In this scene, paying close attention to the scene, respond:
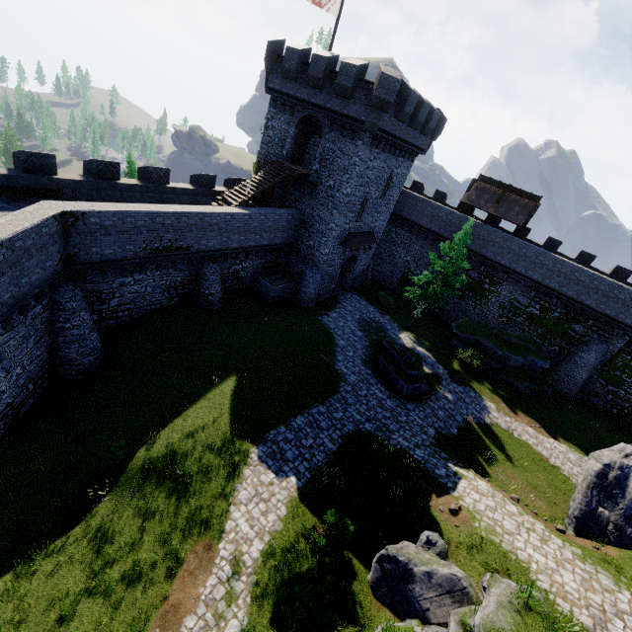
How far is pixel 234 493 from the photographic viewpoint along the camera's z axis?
503 inches

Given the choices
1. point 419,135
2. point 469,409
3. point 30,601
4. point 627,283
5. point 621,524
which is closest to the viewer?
point 30,601

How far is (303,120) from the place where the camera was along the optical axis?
24734mm

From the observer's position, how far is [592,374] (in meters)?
28.8

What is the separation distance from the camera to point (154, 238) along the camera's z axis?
1734 cm

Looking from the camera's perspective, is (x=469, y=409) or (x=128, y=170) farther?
(x=128, y=170)

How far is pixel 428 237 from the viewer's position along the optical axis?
113 ft

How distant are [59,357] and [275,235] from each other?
15.7 meters

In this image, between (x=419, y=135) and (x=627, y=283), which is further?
(x=627, y=283)

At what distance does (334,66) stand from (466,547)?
1097 inches

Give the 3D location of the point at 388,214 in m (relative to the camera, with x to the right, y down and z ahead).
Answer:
(7.20, -10.04, 31.34)

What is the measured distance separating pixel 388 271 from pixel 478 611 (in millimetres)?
32668

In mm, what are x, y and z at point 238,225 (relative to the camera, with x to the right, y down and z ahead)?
(-5259, -6130, 21438)

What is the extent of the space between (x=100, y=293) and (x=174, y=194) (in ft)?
26.9

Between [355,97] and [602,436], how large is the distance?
31882mm

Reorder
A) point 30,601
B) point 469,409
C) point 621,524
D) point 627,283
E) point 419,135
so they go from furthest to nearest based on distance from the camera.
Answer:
point 627,283 > point 419,135 > point 469,409 > point 621,524 > point 30,601

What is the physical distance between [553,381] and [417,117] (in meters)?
26.1

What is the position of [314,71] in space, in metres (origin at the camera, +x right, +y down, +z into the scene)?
(-0.10, -16.76, 21.67)

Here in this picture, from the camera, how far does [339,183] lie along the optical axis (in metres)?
23.7

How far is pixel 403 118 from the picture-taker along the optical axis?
73.2 feet

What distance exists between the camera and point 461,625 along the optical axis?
28.4 ft

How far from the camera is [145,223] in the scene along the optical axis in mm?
16516

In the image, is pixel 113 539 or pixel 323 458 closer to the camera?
pixel 113 539
